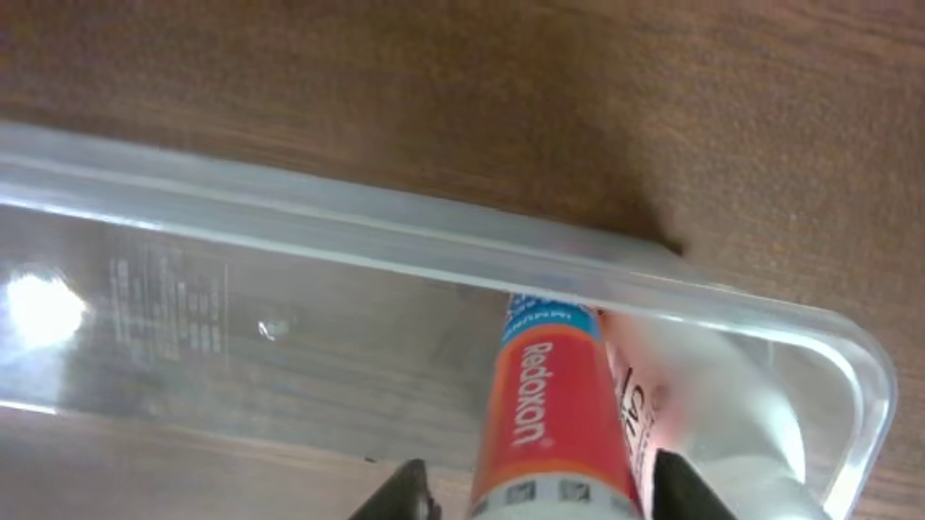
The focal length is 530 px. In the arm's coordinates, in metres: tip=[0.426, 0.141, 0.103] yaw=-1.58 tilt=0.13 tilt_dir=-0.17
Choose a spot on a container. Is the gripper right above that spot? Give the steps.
Container: pixel (253, 314)
Spot straight below the gripper: (515, 297)
Offset right in the picture ≈ -0.101 m
Offset up in the picture ≈ -0.007 m
Picture right, in the arm's axes = (cos(yaw), sin(yaw)) = (cos(-1.58), sin(-1.58)) = (-0.009, -1.000)
Picture up, in the arm's axes = (-sin(yaw), cos(yaw)) = (1.000, -0.009)
Move = offset right * picture right + offset up * picture up = -0.101 * (-0.009, -1.000) + (-0.007) * (1.000, -0.009) = (-0.006, 0.101) m
New position = tip + move = (0.426, 0.141) + (-0.006, 0.101) = (0.420, 0.242) m
Distance to move = sqrt((-0.006)^2 + 0.101^2) = 0.101 m
Lined up (within 0.02 m)? 0.101 >= 0.02, so no
